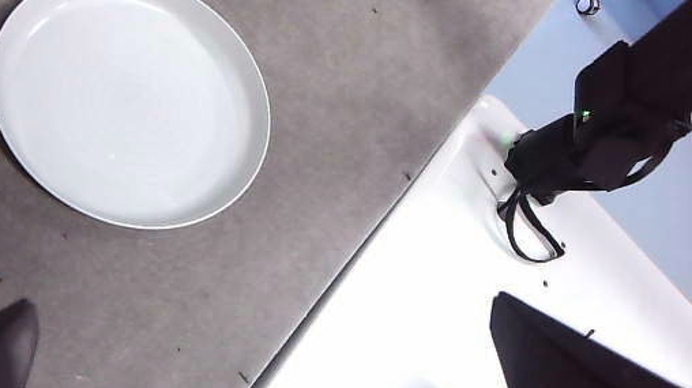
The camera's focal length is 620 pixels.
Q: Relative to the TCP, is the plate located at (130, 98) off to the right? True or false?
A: False.
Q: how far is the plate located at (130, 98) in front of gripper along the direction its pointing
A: Approximately 304 millimetres.
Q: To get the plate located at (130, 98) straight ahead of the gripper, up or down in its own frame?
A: Down.
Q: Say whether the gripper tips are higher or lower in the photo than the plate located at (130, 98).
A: Lower.
